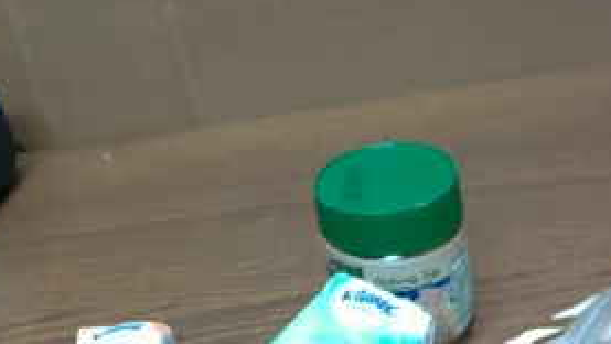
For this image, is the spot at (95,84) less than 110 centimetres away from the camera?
yes
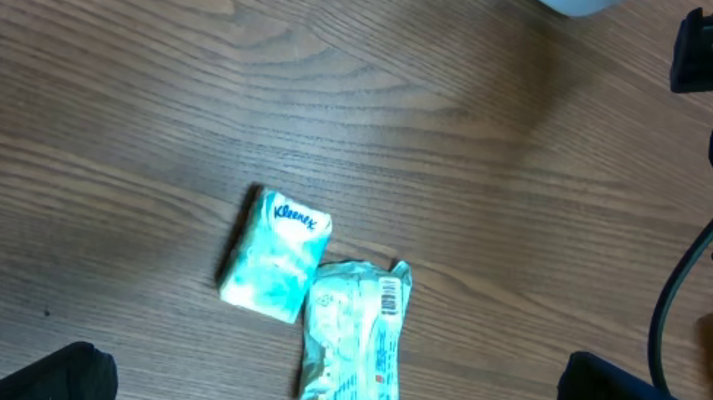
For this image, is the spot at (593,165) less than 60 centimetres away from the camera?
yes
